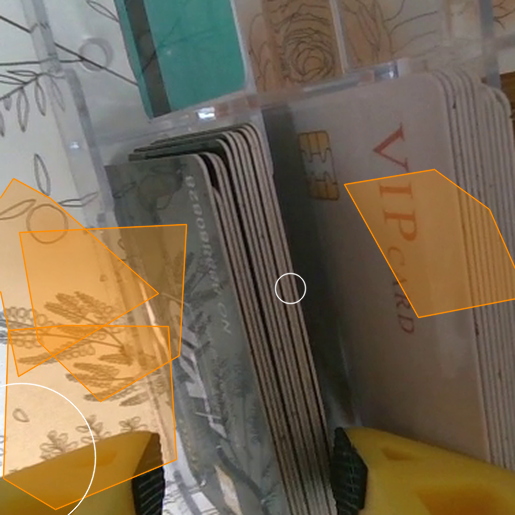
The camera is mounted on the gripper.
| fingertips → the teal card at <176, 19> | 9.7 centimetres |
